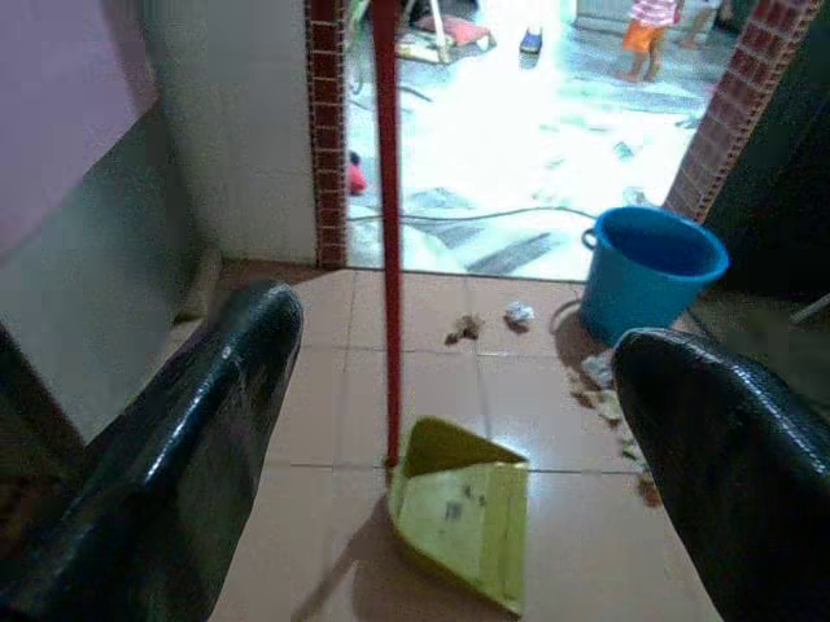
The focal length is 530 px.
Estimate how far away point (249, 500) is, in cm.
8.1
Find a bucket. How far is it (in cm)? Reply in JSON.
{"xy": [658, 281], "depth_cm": 105.8}
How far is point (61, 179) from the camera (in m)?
0.682
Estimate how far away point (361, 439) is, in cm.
99.2
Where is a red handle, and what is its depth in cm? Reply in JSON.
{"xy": [384, 20], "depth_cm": 40.8}
